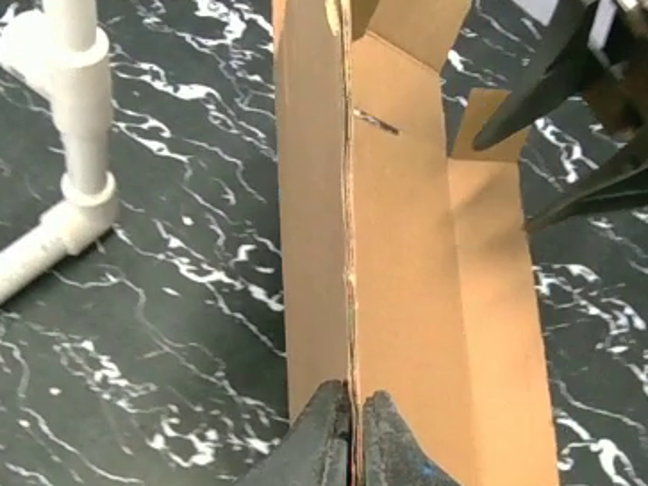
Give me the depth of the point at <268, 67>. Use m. 0.672 meters
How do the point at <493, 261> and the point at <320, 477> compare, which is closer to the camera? the point at <320, 477>
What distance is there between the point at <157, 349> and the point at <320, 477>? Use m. 0.448 meters
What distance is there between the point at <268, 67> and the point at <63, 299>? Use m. 0.267 meters
